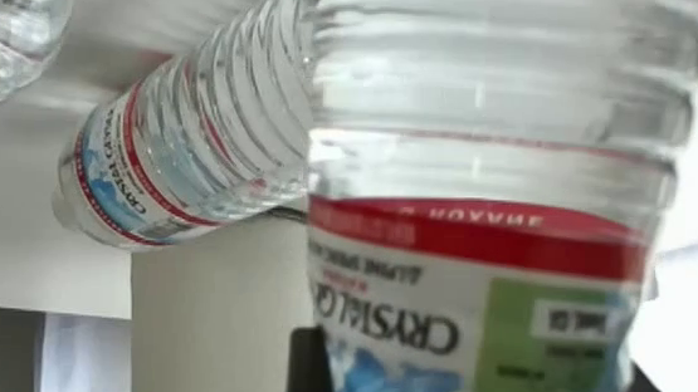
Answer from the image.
> Estimate depth: pixel 492,221. In centimeters, please. Answer in JSON.
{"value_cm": 13}
> Depth of pixel 481,205 from the viewer in centimeters? Answer in JSON.
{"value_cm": 13}
> In this picture, how far from the camera is pixel 43,287 in centimeters? Answer in JSON.
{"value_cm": 71}
> I'd like the distance from the camera to pixel 454,323. In centimeters, please. Answer in JSON.
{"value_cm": 13}
> Of pixel 59,387 and pixel 396,381, which is a longer way from the camera? Answer in JSON.
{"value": "pixel 59,387"}
